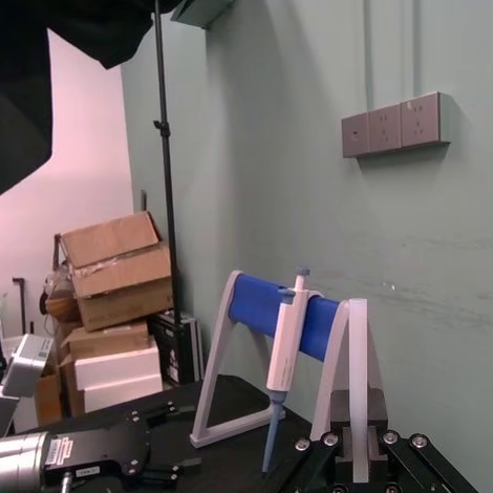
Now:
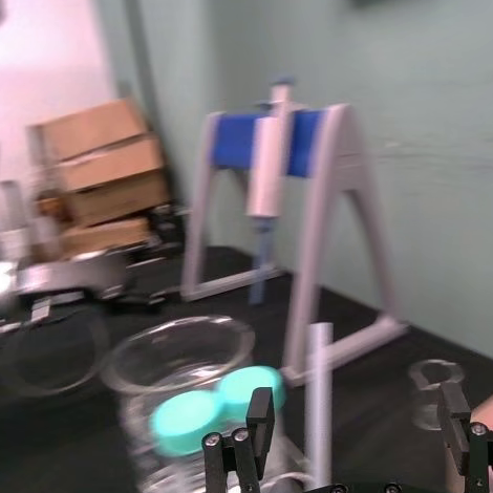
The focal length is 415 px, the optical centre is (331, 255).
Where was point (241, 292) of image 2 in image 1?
[249, 439]
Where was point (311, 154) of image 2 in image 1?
[322, 337]
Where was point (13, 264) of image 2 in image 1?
[39, 439]
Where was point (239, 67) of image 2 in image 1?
[254, 198]
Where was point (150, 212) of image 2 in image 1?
[156, 316]
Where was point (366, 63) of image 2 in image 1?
[370, 214]
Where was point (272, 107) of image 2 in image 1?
[290, 295]
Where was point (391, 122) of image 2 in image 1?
[392, 267]
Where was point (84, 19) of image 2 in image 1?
[116, 137]
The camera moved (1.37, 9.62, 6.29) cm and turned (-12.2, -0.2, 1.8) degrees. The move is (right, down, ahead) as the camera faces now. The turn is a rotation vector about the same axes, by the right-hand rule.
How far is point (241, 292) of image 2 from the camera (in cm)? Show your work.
In image 1: (249, 439)
Lens distortion: small
Corrected for the turn = (249, 439) rotated by (12.2, 0.2, -1.8) degrees = (260, 343)
Parallax in y = 343 - 292 = 51 px
Pixels from centre = 343 - 255 = 88 px
Depth = (focal length * move down - pixels from centre * move ahead) / parallax = (415 * 9.62 - 88 * 6.29) / 51 = (3992.3 - 553.52) / 51 = 3438.78 / 51 = 67.4 cm
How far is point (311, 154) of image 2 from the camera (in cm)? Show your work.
In image 1: (322, 337)
Lens distortion: small
Corrected for the turn = (322, 337) rotated by (12.2, 0.2, -1.8) degrees = (325, 248)
Parallax in y = 248 - 154 = 94 px
Pixels from centre = 248 - 255 = -7 px
Depth = (focal length * move down - pixels from centre * move ahead) / parallax = (415 * 9.62 - (-7) * 6.29) / 94 = (3992.3 - (-44.03)) / 94 = 4036.33 / 94 = 42.9 cm
